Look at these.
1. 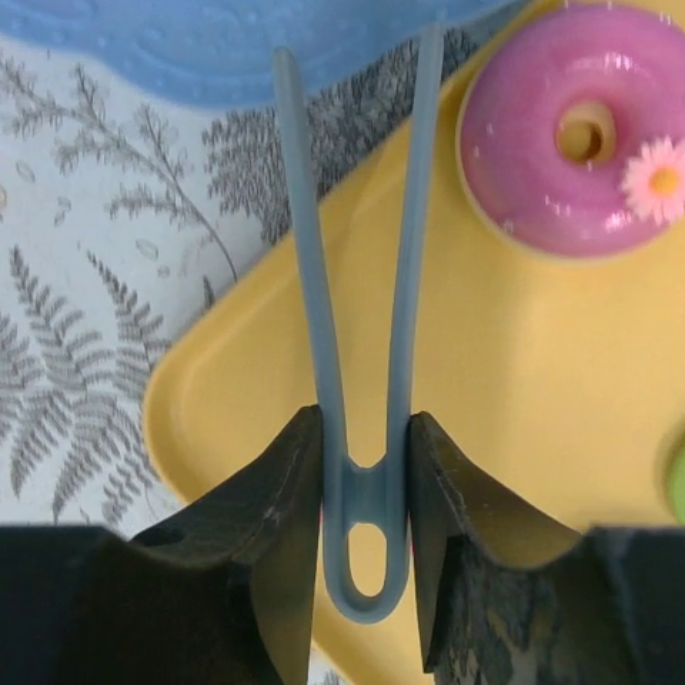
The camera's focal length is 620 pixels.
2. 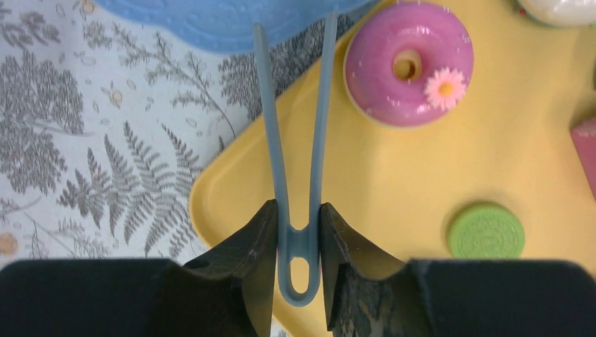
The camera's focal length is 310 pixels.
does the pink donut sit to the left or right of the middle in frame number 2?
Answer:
right
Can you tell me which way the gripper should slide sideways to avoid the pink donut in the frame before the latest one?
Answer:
left
